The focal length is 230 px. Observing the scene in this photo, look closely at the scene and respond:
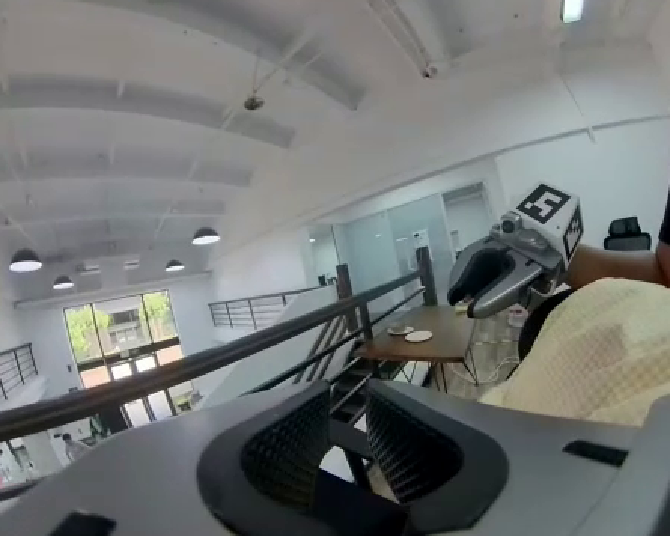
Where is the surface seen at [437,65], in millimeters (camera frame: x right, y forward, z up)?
(1263, 2147, 2576)

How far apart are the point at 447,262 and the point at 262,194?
14.591 ft

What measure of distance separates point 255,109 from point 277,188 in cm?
271.4

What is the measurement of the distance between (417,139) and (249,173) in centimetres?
384.2

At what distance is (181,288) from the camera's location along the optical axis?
21.586 ft

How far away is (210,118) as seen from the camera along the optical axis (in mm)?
2830

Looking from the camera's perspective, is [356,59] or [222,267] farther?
[222,267]

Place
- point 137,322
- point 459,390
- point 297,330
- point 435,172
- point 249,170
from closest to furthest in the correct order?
point 297,330
point 459,390
point 435,172
point 249,170
point 137,322

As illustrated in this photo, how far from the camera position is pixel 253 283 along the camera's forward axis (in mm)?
6187

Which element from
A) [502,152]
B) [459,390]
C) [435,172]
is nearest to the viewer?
[459,390]

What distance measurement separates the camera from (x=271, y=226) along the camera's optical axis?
4999 mm

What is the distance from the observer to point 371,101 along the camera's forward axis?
3.02m

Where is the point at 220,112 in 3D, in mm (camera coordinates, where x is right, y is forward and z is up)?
(-1731, 2835, 2328)

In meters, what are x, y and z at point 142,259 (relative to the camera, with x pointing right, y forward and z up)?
(-5.707, 5.646, 0.249)

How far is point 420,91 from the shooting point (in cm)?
255.3

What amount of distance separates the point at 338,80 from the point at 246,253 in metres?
4.75

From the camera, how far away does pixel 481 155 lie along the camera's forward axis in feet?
7.70

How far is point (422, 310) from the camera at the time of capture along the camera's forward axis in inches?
75.93

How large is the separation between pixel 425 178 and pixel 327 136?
1880mm

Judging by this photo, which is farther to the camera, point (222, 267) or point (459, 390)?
point (222, 267)

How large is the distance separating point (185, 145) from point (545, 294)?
4.69 meters

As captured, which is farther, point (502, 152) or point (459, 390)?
point (502, 152)

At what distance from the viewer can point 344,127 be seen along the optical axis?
3.41 m
